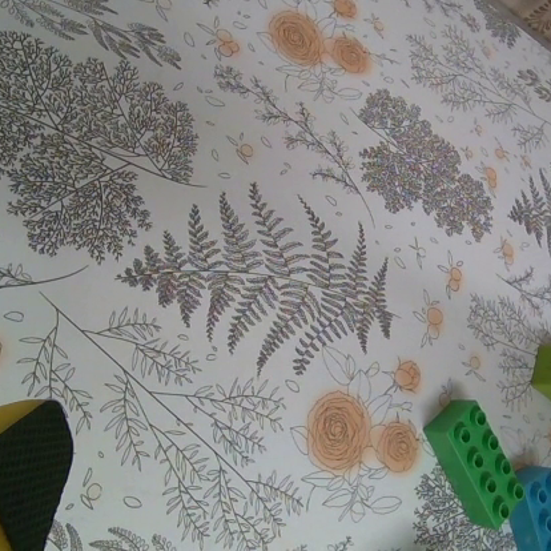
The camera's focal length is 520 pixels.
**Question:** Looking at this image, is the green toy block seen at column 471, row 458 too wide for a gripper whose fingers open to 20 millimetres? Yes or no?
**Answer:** Yes.

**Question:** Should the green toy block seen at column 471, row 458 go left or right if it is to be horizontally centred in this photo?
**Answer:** Left.

